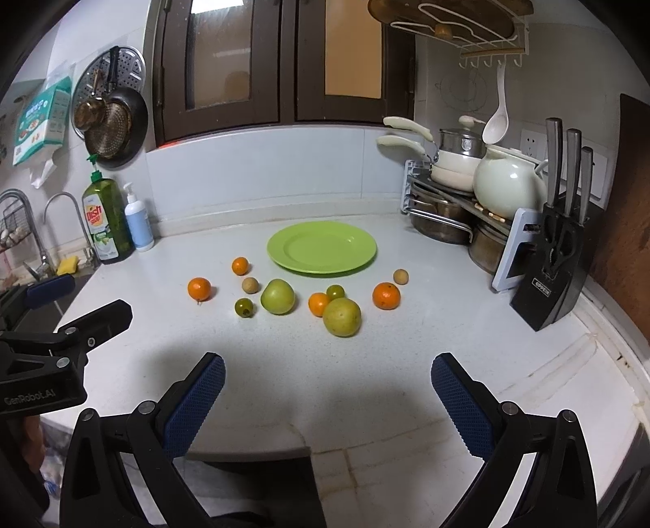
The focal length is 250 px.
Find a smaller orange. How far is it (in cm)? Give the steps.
Pixel: (386, 295)
Opposite edges: (372, 296), (400, 296)
Size in pixels = 400 - 372 = 28 px
Real size ≈ 4.2 cm
Distance = focal length · real size / size in pixels = 250 · 4.2 / 28 = 37.5 cm
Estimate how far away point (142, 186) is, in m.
0.52
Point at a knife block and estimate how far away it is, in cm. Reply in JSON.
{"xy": [542, 301], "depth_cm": 30.2}
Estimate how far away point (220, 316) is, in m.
0.36
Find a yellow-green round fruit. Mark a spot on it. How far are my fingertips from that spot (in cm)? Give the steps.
Where the fingertips would meet: pixel (330, 348), depth ≈ 12.9 cm
Yellow-green round fruit: pixel (341, 316), depth ≈ 30.8 cm
Forward = object depth - fingertip depth = 30.8 - 12.9 = 17.9 cm
Right of the fingertips ≈ 1.5 cm
Down from the fingertips ≈ 0.9 cm
Total distance = √(forward² + right² + down²) = √(17.9² + 1.5² + 0.9²) = 18.0 cm
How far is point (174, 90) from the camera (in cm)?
44.2
